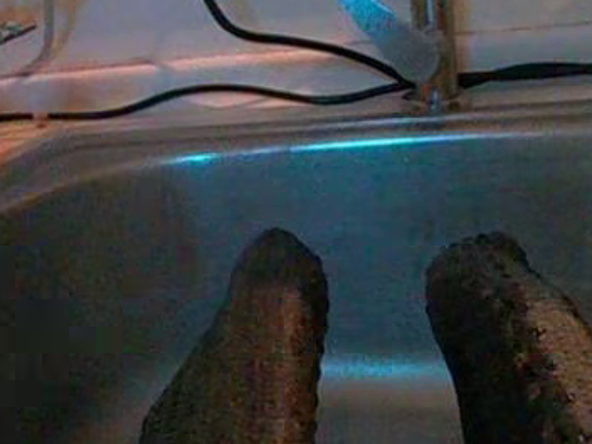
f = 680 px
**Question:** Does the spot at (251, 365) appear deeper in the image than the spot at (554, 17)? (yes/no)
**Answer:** no

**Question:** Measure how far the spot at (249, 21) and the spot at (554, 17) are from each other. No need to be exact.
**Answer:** Somewhere around 20 cm.

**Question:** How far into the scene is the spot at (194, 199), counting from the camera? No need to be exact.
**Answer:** 41 cm from the camera.

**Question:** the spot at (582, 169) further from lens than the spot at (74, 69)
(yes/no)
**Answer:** no

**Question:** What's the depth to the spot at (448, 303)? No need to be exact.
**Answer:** That's 9 cm.

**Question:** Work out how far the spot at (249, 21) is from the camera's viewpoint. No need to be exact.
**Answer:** It's about 46 cm away.

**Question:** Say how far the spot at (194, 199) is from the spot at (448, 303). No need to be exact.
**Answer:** Close to 33 cm.

